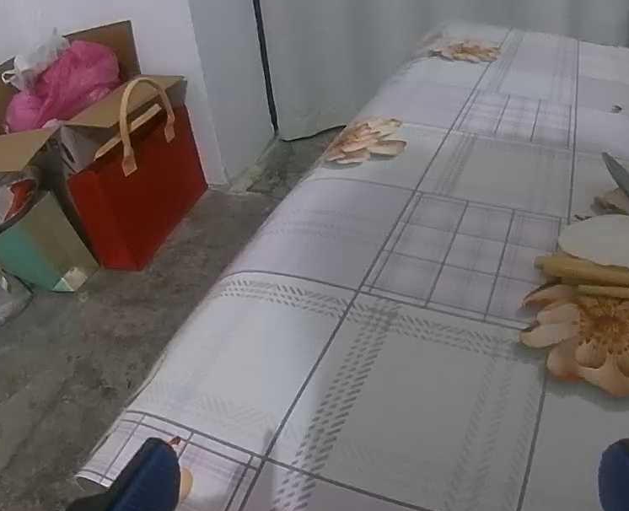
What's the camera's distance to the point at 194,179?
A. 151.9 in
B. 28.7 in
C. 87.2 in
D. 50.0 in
D
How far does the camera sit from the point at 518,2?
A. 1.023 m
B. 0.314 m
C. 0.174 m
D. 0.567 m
A
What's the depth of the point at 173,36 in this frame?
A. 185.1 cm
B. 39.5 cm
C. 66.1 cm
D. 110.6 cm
D
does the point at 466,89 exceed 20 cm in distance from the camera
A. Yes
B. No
A
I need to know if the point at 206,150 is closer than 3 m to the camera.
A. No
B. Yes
B
